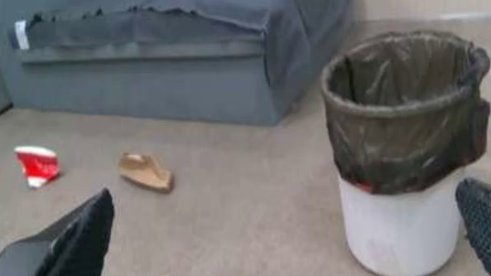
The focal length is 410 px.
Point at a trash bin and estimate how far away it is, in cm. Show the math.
Position in the image: (378, 123)
Edge pixels: (334, 155), (481, 155)
Size in the image = 481 - 334 = 147 px
True size ≈ 22.3 cm
Depth = focal length · true size / size in the image = 410 · 22.3 / 147 = 62.2 cm
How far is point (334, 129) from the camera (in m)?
0.669
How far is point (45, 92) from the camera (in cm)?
167.5
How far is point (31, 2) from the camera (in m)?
1.720
